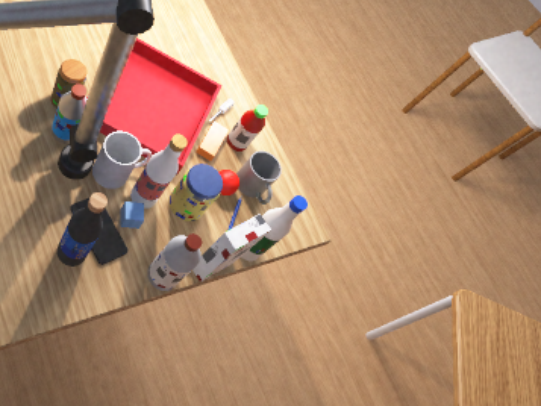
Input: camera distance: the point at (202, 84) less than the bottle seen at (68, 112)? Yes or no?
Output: no
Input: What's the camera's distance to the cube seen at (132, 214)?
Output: 118.1 centimeters
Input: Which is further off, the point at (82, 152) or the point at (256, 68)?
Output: the point at (256, 68)
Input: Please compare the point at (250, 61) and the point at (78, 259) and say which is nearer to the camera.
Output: the point at (78, 259)
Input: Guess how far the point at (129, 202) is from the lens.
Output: 119.0 centimeters
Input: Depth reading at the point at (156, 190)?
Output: 117.8 centimeters
